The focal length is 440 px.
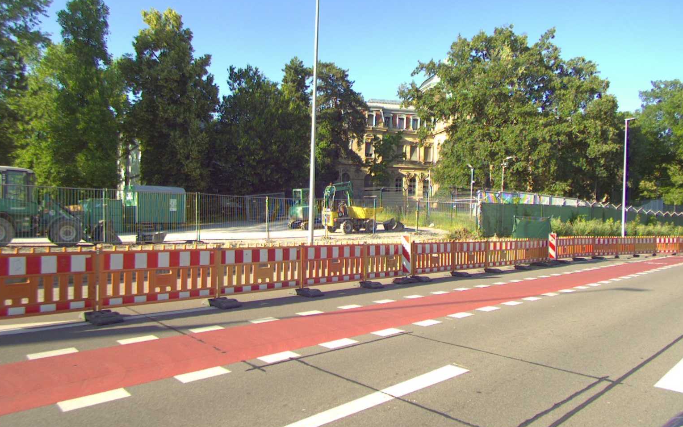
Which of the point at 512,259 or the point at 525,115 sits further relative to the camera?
the point at 525,115

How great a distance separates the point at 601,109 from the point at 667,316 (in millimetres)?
46263

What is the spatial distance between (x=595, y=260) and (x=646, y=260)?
2.43 m

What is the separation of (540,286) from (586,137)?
41053mm

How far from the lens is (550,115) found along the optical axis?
4765cm

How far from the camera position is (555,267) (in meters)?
16.9

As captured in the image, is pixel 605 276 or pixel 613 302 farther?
pixel 605 276

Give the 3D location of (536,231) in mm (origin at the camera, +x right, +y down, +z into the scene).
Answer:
(8809, 734, 19548)

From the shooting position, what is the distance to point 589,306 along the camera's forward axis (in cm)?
867

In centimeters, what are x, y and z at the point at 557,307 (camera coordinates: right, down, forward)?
(422, 169, 853)

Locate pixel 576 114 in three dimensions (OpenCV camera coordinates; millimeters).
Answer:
(24009, -9330, 45249)

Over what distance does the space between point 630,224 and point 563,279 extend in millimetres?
25304

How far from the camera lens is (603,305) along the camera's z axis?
883 cm

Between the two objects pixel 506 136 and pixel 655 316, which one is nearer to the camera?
pixel 655 316

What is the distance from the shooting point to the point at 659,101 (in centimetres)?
6275

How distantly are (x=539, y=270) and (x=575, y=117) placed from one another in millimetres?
37502

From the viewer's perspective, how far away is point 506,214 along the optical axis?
1095 inches

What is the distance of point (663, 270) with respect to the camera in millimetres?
15872

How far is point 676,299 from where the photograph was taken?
9.85 m

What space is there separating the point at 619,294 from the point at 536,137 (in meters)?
37.7

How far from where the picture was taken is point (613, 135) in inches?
1773

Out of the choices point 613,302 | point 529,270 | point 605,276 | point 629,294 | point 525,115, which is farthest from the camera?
point 525,115

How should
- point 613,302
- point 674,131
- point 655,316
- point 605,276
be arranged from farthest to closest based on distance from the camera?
point 674,131, point 605,276, point 613,302, point 655,316
